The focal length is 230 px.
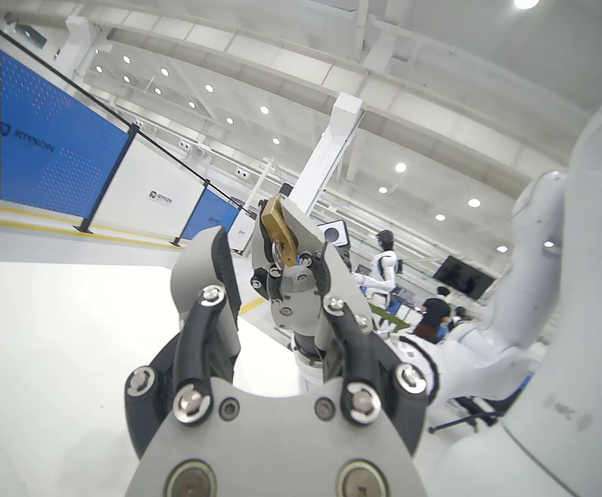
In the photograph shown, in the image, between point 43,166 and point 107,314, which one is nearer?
point 107,314

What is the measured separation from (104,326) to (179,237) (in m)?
3.517

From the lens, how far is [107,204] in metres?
2.242

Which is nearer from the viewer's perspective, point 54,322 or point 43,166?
point 54,322

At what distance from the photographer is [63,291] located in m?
0.367

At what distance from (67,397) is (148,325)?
0.653 ft

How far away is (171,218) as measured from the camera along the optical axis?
3192 mm

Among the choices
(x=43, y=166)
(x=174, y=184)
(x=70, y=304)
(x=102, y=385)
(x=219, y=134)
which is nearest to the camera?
(x=102, y=385)

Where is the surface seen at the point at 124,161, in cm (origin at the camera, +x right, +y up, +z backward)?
(-161.0, 89.9, -218.8)

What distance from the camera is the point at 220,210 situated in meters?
4.146

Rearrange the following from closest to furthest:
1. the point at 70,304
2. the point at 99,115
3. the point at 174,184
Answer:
1. the point at 70,304
2. the point at 99,115
3. the point at 174,184

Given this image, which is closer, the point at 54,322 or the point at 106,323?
the point at 54,322

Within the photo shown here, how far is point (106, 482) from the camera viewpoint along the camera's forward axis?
173mm

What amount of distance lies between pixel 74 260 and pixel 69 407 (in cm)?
187.3

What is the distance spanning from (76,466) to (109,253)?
2.312m

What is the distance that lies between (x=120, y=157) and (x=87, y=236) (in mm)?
825

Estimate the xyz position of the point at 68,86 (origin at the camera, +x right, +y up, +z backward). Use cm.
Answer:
(-179.2, 136.6, -166.8)

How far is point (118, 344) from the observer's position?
335mm

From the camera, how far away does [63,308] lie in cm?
33.3

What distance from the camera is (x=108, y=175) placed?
2101 mm

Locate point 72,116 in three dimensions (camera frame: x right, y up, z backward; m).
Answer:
(-1.654, 1.053, -1.607)

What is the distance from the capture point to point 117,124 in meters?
2.036

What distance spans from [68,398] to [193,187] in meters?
3.411
